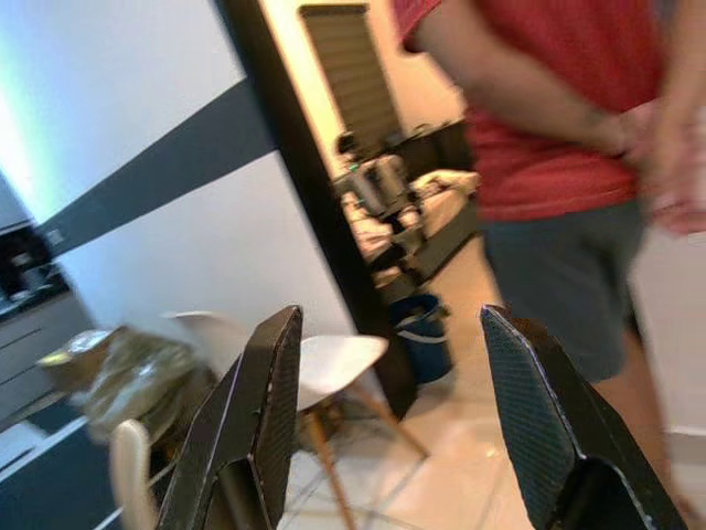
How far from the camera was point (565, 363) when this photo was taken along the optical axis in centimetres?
8.3

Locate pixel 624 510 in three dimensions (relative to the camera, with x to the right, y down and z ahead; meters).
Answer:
(0.039, 0.035, 0.064)

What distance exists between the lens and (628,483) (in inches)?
2.49

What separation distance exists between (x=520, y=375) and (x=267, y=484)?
51mm

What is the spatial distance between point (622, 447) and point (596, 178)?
2.134 feet

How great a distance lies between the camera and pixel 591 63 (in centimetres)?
58.1

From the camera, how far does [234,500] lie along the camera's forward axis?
6.7cm

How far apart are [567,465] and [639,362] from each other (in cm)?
90.1

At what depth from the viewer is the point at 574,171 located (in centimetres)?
63.4

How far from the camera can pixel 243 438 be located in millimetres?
70

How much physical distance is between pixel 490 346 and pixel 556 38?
60.9 centimetres

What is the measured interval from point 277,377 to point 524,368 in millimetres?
47

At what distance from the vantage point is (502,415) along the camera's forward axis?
0.098 m

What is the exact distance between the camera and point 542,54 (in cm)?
58.6

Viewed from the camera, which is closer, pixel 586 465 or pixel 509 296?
pixel 586 465

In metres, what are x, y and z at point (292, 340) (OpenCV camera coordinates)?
(-0.012, 0.017, 0.096)

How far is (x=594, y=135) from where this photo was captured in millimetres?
592

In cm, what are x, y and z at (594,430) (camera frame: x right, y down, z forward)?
(3.8, 2.6, 7.0)

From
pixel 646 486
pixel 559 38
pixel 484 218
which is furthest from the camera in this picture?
pixel 484 218

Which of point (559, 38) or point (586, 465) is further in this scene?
point (559, 38)

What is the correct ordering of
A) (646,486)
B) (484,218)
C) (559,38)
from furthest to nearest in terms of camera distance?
(484,218)
(559,38)
(646,486)

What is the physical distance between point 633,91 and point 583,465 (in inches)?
26.90
